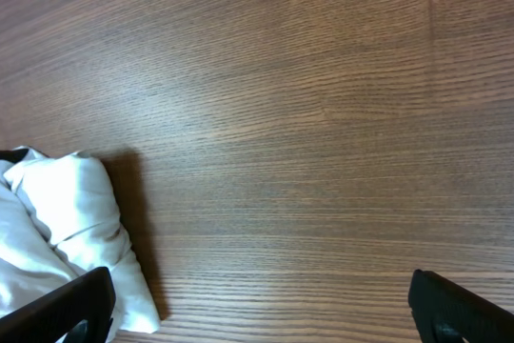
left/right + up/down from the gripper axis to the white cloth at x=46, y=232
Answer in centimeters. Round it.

21 centimeters left and 10 centimeters down

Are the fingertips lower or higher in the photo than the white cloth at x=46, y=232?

lower

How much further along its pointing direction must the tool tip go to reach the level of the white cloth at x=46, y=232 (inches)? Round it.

approx. 6 inches

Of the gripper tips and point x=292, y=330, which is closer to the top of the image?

the gripper tips

